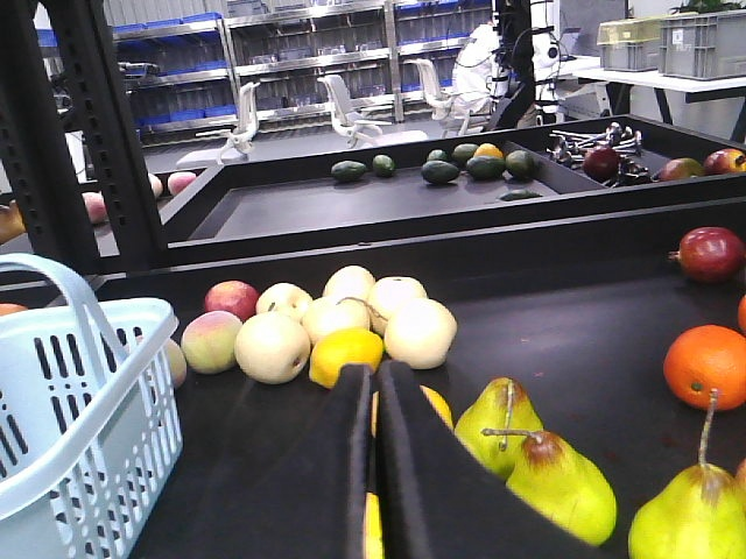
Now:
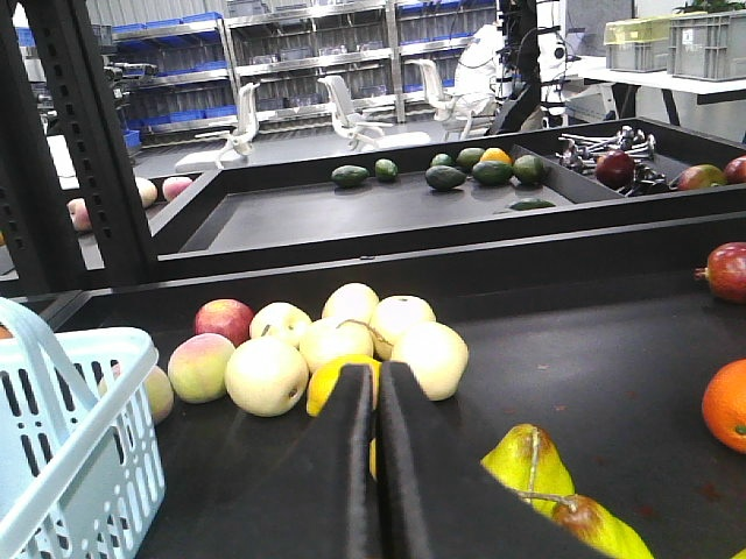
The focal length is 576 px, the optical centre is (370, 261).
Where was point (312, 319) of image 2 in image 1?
[314, 298]
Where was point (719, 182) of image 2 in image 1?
[698, 174]
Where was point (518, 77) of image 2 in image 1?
[513, 76]
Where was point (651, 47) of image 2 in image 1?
[643, 46]
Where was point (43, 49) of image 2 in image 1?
[64, 48]
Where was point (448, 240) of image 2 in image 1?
[441, 228]
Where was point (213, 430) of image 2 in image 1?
[224, 396]
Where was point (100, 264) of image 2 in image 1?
[114, 251]
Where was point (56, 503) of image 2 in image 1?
[96, 438]
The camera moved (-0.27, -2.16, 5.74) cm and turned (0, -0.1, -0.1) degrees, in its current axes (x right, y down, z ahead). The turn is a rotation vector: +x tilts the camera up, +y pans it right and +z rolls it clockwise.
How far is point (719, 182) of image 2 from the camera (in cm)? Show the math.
In image 1: (698, 174)
Lens distortion: small
With the camera's turn undone = (698, 174) rotated by (0, 0.1, 0.1) degrees = (699, 174)
Parallax in x = 699 - 719 = -20 px
Pixels from centre = 699 - 370 = 329 px
Depth = (focal length * move right - pixels from centre * move ahead) / parallax = (576 * (-0.27) - 329 * 5.74) / (-20) = (-155.52 - 1888.46) / (-20) = -2043.98 / (-20) = 102.2 cm
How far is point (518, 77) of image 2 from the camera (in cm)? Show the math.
In image 1: (513, 76)
Lens distortion: small
With the camera's turn undone = (513, 76) rotated by (0, 0.1, 0.1) degrees = (514, 76)
Parallax in x = 514 - 518 = -4 px, too small to triangulate
Depth ≈ 246.7 cm
